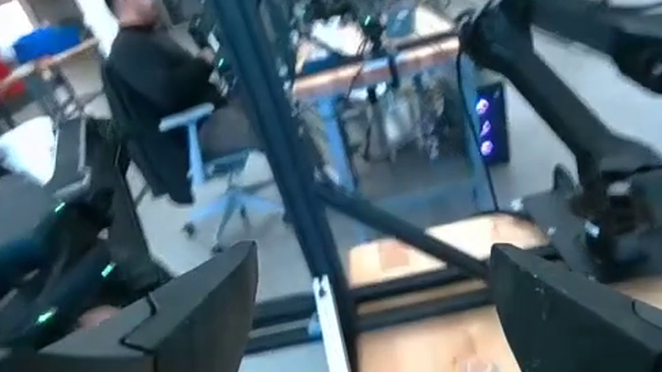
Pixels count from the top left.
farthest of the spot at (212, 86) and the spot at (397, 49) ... The spot at (212, 86)
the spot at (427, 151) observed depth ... 7 ft
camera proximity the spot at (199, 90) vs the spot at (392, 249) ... The spot at (392, 249)
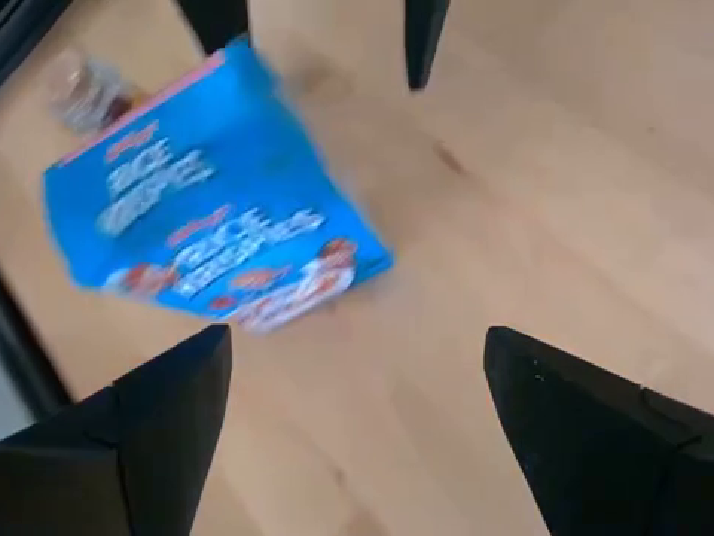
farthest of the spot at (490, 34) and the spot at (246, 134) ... The spot at (490, 34)
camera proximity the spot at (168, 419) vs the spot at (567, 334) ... The spot at (168, 419)
